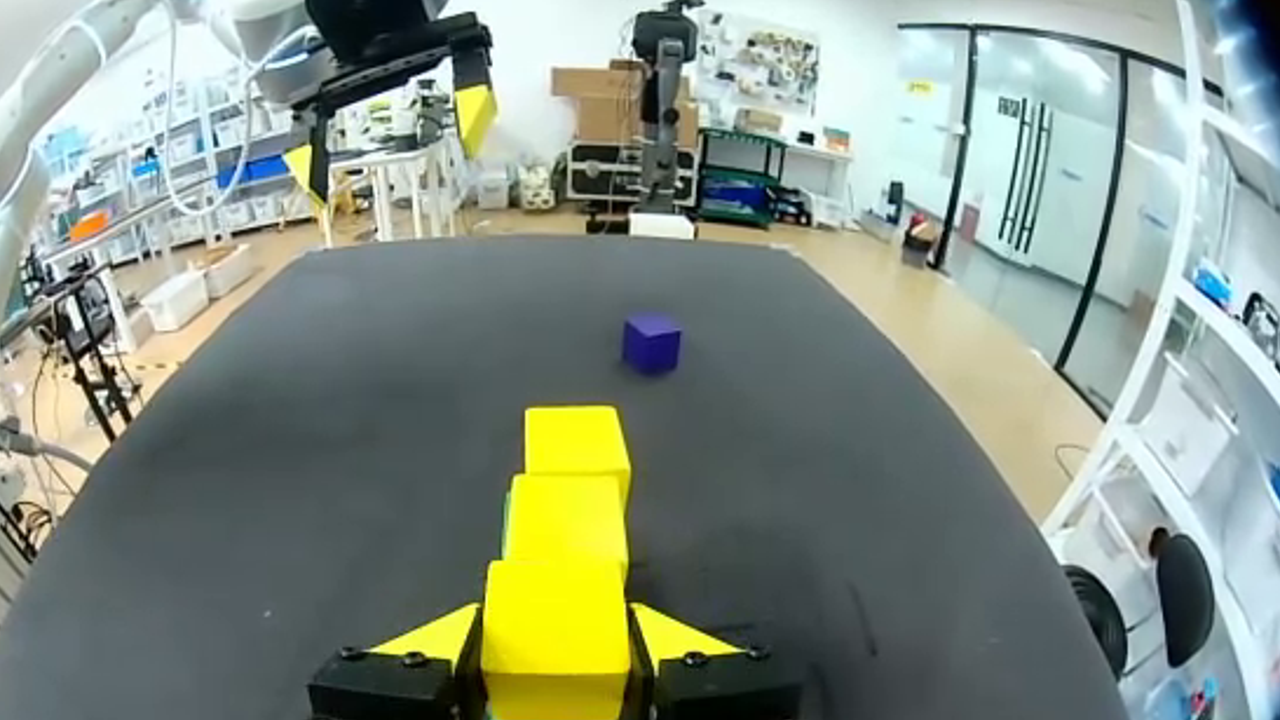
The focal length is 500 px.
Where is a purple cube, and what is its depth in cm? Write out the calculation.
Location: (655, 341)
Opposite edges: (649, 374), (654, 316)
Apparent span = √((654 - 649)² + (374 - 316)²) = 58 px
Physical span ≈ 4.2 cm
Distance = focal length · physical span / apparent span = 500 · 4.2 / 58 = 36.2 cm
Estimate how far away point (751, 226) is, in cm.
357.9
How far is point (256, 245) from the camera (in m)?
3.241
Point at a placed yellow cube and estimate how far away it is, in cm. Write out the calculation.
Location: (561, 517)
Opposite edges: (507, 515), (625, 529)
Apparent span = √((625 - 507)² + (529 - 515)²) = 119 px
Physical span ≈ 2.9 cm
Distance = focal length · physical span / apparent span = 500 · 2.9 / 119 = 12.2 cm
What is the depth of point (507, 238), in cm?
58.5
